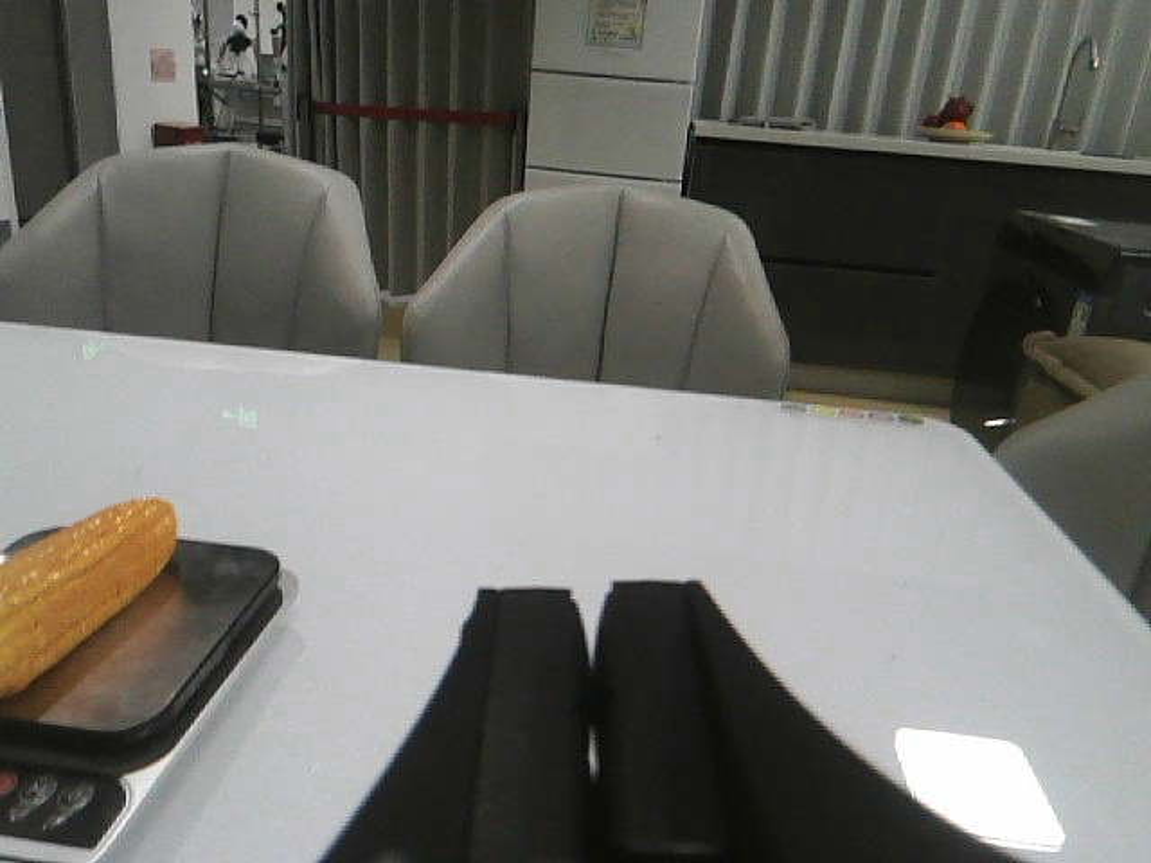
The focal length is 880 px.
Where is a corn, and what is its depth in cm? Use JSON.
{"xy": [65, 583], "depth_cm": 36.1}
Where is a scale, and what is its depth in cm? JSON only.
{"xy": [90, 738], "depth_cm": 33.3}
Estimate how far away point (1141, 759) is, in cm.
42.0
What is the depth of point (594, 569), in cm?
54.5
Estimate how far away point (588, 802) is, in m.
0.077
